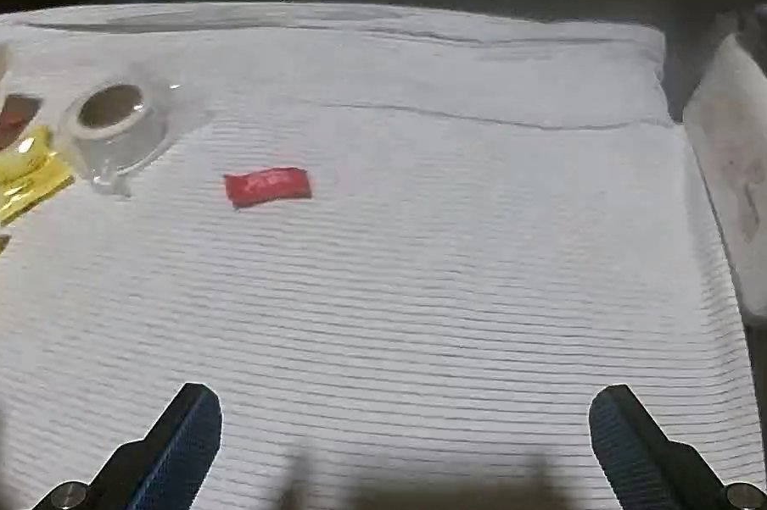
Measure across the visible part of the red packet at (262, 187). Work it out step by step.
Real span ≈ 4.8 cm
Edge pixels: (224, 192), (309, 181)
Span in pixels = sqrt((309 - 224)^2 + (192 - 181)^2) = 86 px
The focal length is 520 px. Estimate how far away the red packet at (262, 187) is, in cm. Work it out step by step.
Distance = focal length * real span / span in pixels = 520 * 4.8 / 86 = 29.0 cm
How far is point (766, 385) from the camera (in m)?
0.221
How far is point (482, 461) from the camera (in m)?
0.203
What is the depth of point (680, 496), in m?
0.069
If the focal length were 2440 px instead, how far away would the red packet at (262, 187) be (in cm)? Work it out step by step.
Distance = focal length * real span / span in pixels = 2440 * 4.8 / 86 = 136.2 cm
